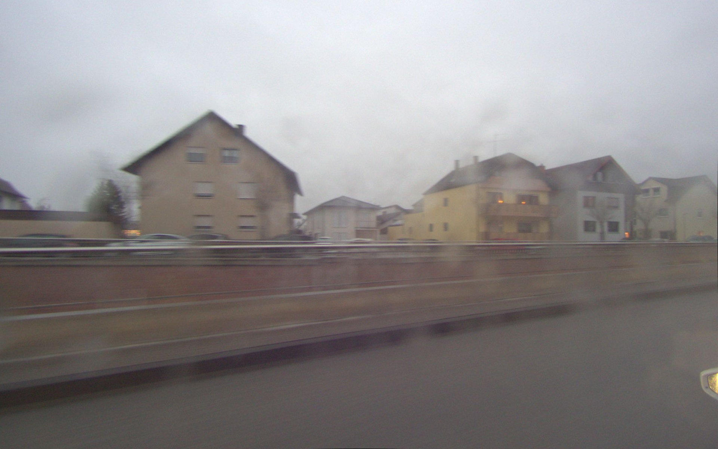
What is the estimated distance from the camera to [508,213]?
38658mm

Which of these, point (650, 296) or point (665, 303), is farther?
point (650, 296)

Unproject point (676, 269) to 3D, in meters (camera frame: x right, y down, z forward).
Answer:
(9.22, 1.18, 10.77)

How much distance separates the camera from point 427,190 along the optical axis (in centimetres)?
4786

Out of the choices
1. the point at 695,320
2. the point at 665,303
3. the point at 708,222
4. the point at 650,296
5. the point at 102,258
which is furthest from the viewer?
the point at 708,222

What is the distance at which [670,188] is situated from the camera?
4884 centimetres

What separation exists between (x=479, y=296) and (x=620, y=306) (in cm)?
290

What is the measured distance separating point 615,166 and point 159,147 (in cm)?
4835

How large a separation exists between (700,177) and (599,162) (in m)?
19.8

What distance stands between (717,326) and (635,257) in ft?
15.9

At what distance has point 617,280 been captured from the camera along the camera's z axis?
29.7 feet

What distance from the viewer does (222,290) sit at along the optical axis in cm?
1443

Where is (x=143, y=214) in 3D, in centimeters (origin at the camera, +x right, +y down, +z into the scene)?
(-1784, -98, 3006)

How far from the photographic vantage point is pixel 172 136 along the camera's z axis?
98.9 ft

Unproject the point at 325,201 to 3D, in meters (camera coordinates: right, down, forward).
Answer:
(-5.17, -3.53, 52.85)

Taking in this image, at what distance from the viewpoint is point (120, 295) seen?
13609 millimetres

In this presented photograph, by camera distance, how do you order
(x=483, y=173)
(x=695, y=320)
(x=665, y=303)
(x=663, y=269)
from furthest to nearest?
(x=483, y=173) > (x=663, y=269) > (x=665, y=303) > (x=695, y=320)

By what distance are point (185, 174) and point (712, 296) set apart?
105ft

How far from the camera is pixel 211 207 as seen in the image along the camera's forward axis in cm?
3068

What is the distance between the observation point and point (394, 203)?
70661mm

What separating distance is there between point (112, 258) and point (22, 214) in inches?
893

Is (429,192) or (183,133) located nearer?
(183,133)
